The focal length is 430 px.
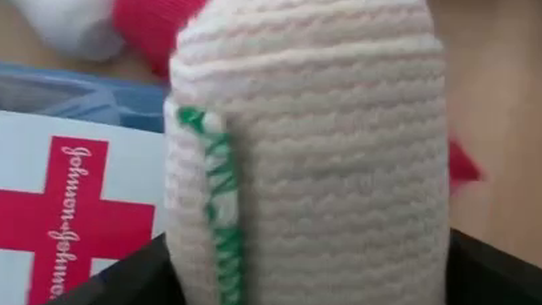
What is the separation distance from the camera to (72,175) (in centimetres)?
9.8

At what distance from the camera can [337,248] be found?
7.0 centimetres

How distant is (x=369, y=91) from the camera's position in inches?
2.67

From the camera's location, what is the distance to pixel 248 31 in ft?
0.222

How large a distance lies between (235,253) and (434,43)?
0.158ft

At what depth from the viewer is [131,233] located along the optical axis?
9.7cm

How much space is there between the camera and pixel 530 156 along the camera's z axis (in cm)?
13.4

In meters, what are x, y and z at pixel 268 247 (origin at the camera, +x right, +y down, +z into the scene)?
(0.000, 0.015, 0.070)

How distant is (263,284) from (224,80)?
1.34 inches

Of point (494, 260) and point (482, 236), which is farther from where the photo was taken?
point (482, 236)

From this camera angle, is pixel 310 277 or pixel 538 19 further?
pixel 538 19

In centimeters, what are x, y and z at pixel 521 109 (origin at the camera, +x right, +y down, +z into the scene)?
(7.9, -1.3, 13.5)

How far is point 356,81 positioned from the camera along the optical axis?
0.067m

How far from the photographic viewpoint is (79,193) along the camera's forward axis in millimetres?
98

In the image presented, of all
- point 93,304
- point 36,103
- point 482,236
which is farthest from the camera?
point 482,236

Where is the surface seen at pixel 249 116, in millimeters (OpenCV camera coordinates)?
(-3, -6, 67)

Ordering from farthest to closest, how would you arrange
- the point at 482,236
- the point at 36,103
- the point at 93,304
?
the point at 482,236 → the point at 36,103 → the point at 93,304

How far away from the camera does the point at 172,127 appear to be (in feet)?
0.232

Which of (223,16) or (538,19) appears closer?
(223,16)

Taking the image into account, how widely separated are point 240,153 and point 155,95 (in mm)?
48

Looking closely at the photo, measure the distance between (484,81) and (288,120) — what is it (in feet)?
0.315

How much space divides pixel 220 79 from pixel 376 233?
3.6 centimetres

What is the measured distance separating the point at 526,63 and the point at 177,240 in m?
0.123
